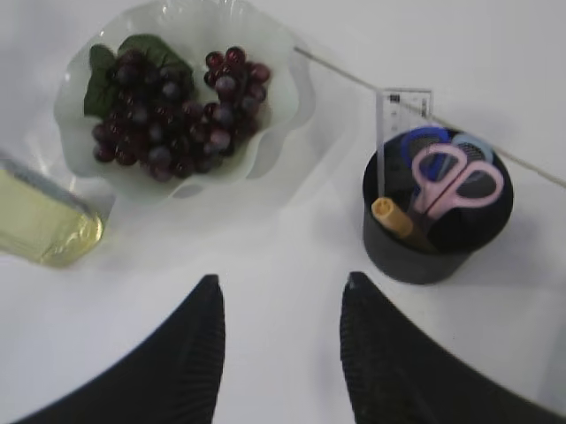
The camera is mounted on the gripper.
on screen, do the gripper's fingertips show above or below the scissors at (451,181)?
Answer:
below
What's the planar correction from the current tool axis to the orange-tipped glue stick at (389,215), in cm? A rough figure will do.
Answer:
right: 6 centimeters and down: 3 centimeters
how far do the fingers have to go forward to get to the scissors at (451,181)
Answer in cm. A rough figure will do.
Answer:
about 13 centimeters
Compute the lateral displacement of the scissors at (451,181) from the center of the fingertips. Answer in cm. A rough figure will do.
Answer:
right: 10 centimeters
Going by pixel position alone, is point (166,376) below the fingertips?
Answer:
yes
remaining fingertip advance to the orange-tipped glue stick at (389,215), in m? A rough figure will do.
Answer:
about 0.10 meters
